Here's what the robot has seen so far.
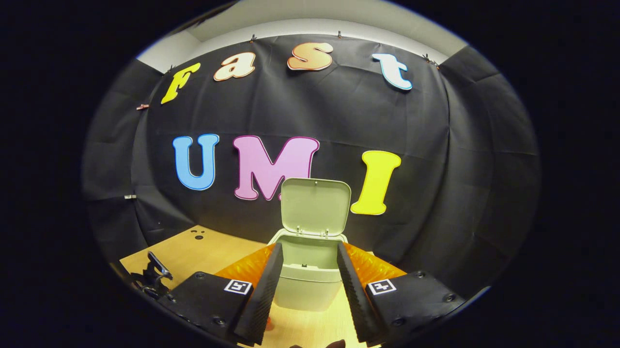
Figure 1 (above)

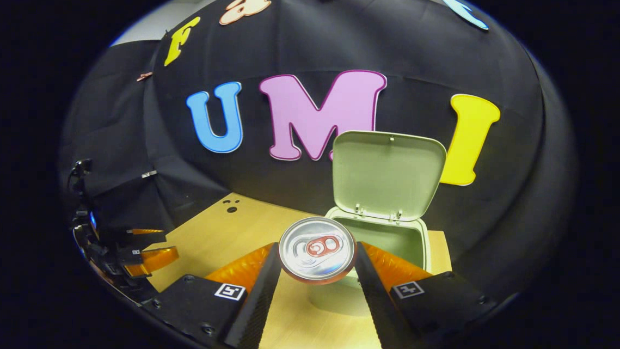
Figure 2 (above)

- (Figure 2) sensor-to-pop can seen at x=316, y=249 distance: 0.13 meters.
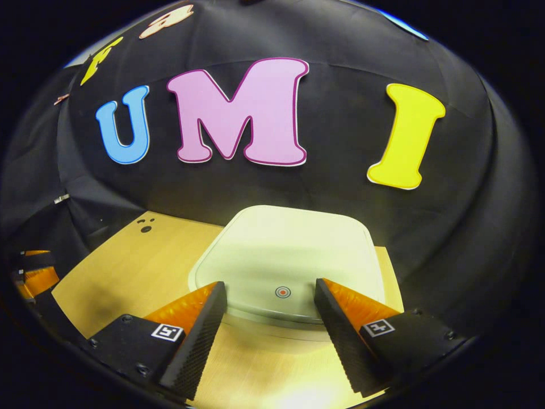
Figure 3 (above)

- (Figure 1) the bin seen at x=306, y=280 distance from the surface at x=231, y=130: 0.65 meters.
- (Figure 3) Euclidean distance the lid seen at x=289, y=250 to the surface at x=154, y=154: 0.52 meters.
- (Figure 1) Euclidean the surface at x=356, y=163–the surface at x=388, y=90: 0.39 meters.
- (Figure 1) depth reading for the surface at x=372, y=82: 0.48 meters.
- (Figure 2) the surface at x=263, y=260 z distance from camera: 0.11 meters.
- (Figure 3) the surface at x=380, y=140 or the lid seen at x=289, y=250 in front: The lid seen at x=289, y=250.
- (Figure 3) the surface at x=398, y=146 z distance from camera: 0.32 meters.
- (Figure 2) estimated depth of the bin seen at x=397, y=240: 0.34 meters.
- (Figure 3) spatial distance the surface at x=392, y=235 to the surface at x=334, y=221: 0.39 meters.
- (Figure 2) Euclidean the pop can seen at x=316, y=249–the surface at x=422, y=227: 0.26 meters.
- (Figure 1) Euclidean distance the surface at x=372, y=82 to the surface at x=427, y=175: 0.50 meters.
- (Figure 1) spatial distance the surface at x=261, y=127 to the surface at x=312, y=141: 0.22 meters.
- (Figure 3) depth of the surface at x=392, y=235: 0.50 meters.
